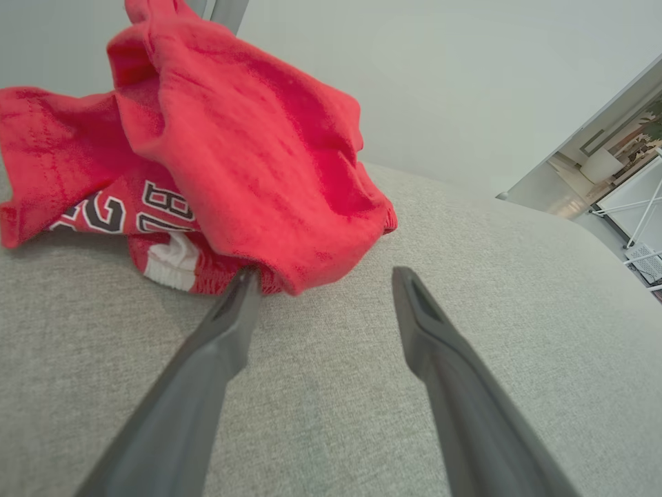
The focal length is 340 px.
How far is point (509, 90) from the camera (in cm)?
72.6
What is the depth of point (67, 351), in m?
0.129
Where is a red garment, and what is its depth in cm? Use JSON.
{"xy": [195, 161], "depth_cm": 10.1}
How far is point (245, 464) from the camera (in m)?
0.125
